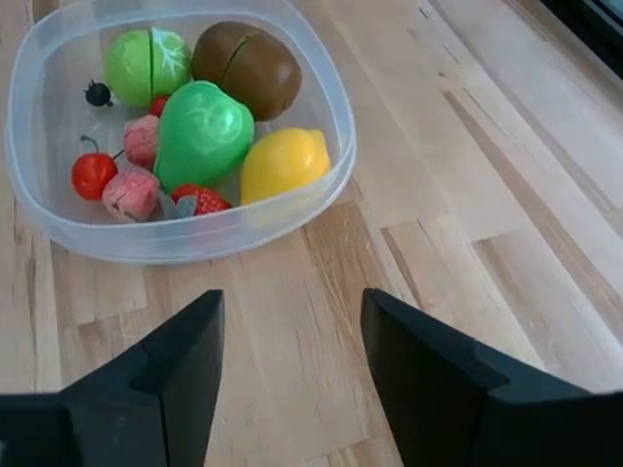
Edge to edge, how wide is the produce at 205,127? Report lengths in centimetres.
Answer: 4.5 cm
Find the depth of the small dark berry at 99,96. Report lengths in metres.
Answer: 0.264 m, roughly.
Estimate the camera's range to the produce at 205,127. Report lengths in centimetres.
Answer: The depth is 21.1 cm.
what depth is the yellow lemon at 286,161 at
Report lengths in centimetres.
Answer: It's 21.3 cm away.
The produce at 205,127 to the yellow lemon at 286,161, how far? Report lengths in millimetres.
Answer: Around 44 mm.
